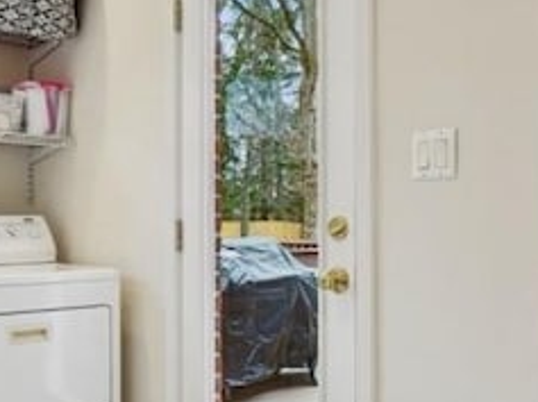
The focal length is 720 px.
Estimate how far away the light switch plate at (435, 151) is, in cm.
170.7
